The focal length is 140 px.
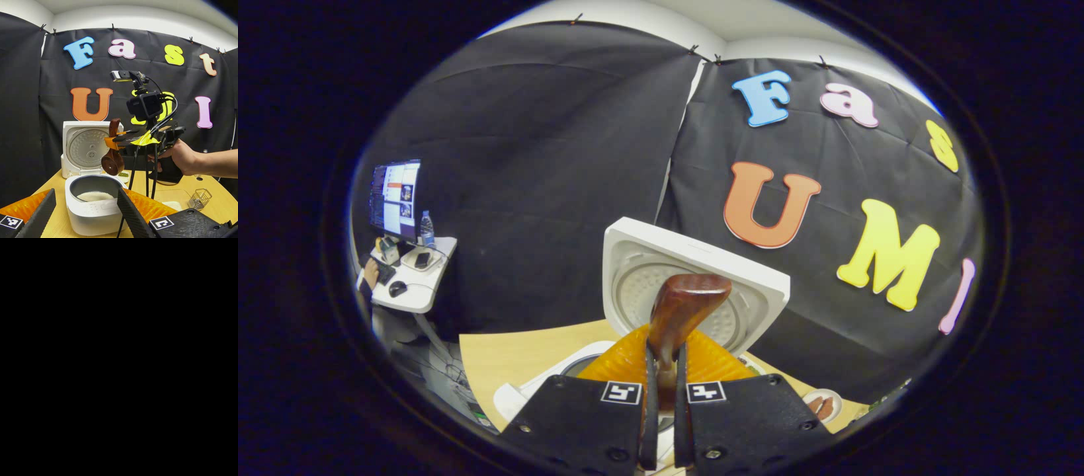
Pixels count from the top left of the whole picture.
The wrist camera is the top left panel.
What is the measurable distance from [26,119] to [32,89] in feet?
0.834

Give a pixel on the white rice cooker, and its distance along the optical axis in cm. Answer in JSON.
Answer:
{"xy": [92, 216], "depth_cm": 23.7}

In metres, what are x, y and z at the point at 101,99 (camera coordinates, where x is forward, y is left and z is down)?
(0.945, 0.121, -0.163)

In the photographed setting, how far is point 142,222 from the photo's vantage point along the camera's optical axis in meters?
0.068

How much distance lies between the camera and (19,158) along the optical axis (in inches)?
26.36

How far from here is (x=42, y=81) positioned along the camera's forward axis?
2.842ft

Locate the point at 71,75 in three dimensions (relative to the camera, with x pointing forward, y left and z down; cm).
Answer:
(92.0, 34.2, -38.7)

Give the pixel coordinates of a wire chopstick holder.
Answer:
(200, 197)

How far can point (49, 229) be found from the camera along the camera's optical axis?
0.774 ft

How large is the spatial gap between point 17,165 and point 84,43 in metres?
1.178

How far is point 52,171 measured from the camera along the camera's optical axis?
905 millimetres

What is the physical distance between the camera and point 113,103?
0.951 m

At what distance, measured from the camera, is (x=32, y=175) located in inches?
29.99

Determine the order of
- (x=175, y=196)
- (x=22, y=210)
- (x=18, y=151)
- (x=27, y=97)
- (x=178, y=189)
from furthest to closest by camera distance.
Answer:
(x=27, y=97) → (x=18, y=151) → (x=178, y=189) → (x=175, y=196) → (x=22, y=210)

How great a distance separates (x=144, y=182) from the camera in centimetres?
66.6

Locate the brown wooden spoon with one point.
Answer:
(112, 158)

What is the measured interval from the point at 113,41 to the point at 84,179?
1103 mm

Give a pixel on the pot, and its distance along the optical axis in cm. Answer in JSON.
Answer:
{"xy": [94, 196], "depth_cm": 47.2}

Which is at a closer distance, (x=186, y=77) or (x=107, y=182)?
(x=107, y=182)

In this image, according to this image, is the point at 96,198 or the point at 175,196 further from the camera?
the point at 175,196

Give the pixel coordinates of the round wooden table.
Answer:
(61, 237)

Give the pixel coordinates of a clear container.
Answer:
(172,197)

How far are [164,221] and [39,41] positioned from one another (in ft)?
4.138
